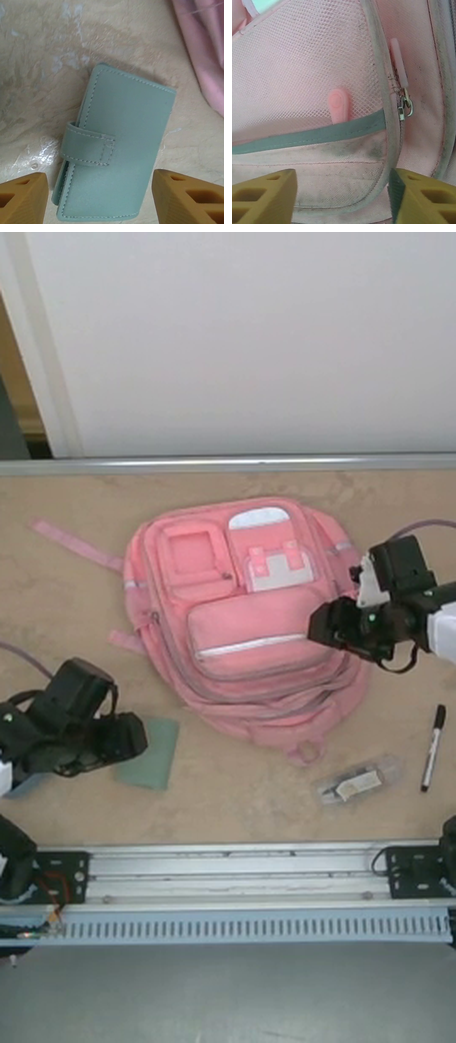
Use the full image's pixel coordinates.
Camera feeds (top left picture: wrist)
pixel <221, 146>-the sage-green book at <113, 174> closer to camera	the sage-green book at <113, 174>
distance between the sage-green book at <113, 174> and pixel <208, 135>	12 cm
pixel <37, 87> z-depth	12 cm
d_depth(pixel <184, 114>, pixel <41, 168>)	5 cm
